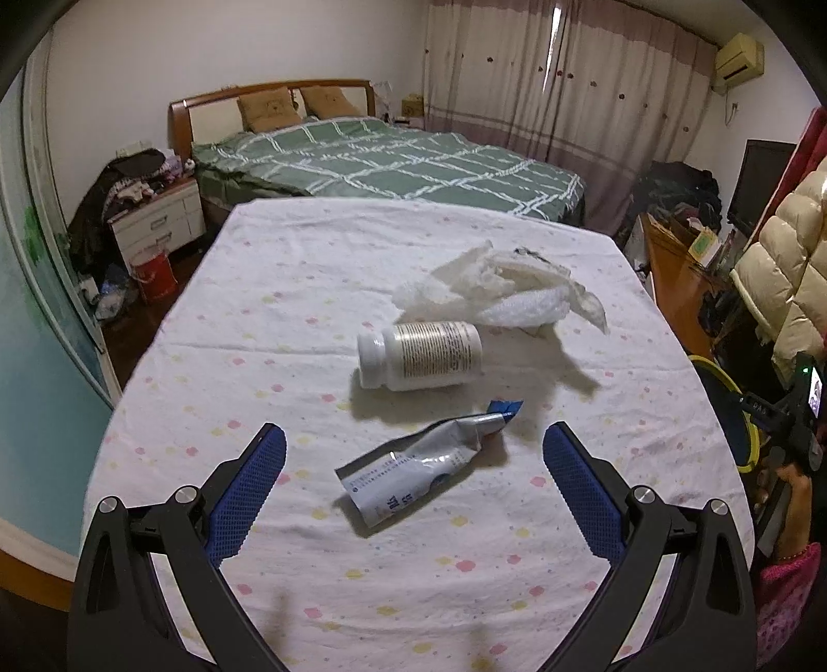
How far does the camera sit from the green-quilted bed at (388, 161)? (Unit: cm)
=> 138.5cm
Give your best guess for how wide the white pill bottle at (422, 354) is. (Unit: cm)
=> 4.6cm
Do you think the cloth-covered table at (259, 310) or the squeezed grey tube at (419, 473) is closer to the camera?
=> the squeezed grey tube
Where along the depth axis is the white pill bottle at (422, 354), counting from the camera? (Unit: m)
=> 0.207m
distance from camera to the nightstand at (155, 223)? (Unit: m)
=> 1.254m
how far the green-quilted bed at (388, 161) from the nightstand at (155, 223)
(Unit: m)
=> 1.332m
